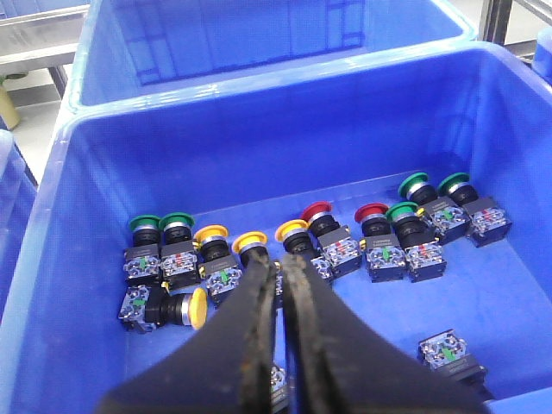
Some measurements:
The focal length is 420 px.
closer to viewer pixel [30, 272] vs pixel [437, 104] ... Pixel [30, 272]
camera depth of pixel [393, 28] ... 60 cm
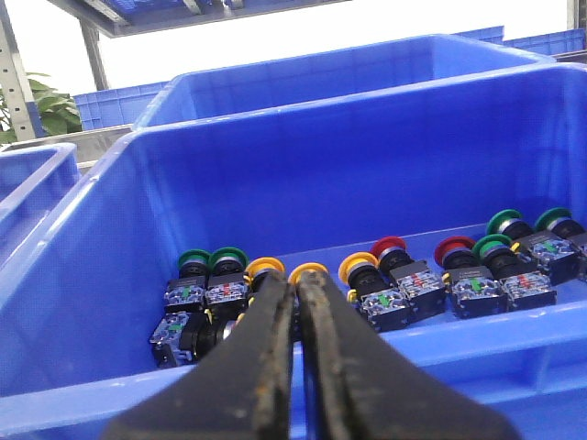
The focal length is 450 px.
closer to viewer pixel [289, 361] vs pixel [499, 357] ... Pixel [289, 361]
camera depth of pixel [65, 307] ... 24 cm
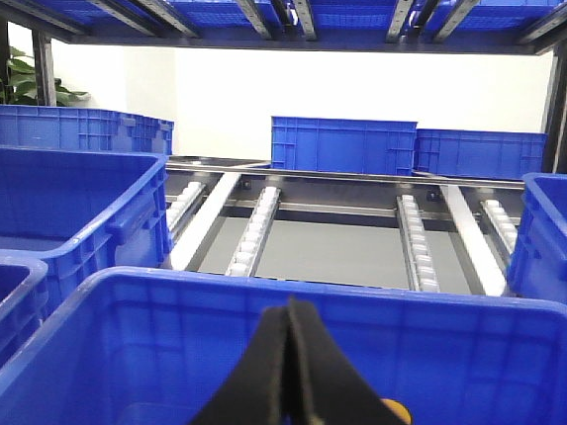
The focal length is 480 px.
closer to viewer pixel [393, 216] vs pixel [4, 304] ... Pixel [4, 304]
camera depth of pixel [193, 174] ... 106 cm
